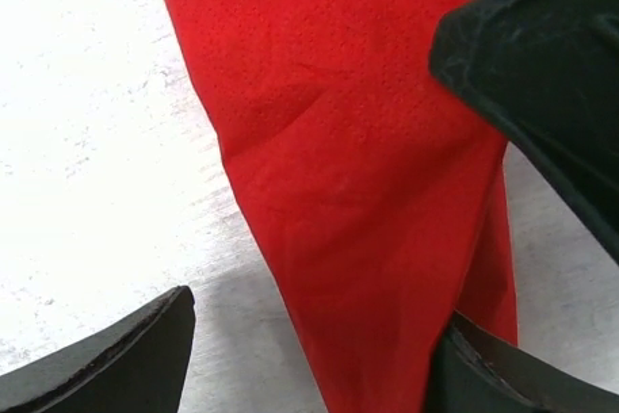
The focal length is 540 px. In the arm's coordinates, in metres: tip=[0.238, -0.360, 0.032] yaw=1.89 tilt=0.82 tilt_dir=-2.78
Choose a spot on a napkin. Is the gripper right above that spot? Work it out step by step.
Napkin: at (366, 179)
Where the gripper would land: (301, 294)
Gap right in the picture ≈ 0.017 m
Gap up in the picture ≈ 0.031 m
Picture right, in the arm's axes = (cos(yaw), sin(yaw)) = (cos(1.89), sin(1.89)) = (-0.314, 0.949)
Picture up, in the arm's axes = (-sin(yaw), cos(yaw)) = (-0.949, -0.314)
Move = gap right · picture right + gap up · picture up = 0.017 · (-0.314, 0.949) + 0.031 · (-0.949, -0.314) = (-0.035, 0.006) m
Goal = tip + move = (0.238, -0.360) + (-0.035, 0.006) = (0.203, -0.354) m
Length of the move = √((-0.035)² + 0.006²) = 0.036 m
Lined up (within 0.02 m)? 0.036 ≥ 0.02, so no
